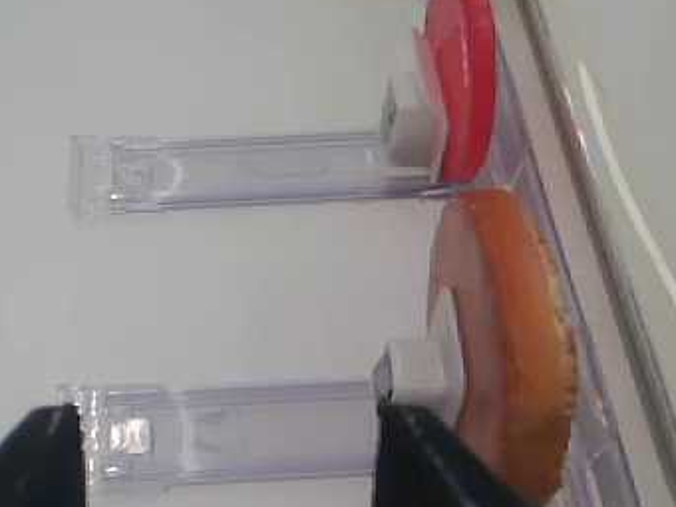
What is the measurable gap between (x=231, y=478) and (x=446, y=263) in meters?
0.100

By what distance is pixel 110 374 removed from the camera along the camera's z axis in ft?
1.121

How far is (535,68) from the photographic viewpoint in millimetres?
439

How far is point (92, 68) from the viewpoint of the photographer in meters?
0.424

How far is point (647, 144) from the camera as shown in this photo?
0.419 metres

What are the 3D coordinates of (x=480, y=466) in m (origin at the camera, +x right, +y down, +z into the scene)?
(0.014, 0.022, 0.103)

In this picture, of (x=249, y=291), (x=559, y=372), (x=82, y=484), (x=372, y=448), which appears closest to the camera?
(x=82, y=484)

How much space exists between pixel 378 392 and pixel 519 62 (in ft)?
0.615

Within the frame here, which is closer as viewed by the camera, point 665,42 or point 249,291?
point 249,291

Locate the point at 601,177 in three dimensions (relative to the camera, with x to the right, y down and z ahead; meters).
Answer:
(0.105, -0.031, 0.408)

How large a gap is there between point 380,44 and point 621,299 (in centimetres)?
15.4

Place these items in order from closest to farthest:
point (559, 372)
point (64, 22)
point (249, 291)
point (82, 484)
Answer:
point (82, 484)
point (559, 372)
point (249, 291)
point (64, 22)

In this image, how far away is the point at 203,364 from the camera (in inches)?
13.66

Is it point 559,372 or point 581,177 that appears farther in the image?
point 581,177

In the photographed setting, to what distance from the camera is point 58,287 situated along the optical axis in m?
0.360

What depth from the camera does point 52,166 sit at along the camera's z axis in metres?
0.392

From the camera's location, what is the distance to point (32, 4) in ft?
1.458

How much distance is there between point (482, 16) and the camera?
34.3 centimetres

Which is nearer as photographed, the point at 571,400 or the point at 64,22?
the point at 571,400

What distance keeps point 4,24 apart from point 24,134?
69 mm

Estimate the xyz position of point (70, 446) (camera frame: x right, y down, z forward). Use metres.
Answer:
(-0.030, 0.021, 0.106)

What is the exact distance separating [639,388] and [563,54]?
0.162 m

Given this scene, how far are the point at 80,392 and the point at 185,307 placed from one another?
0.164ft
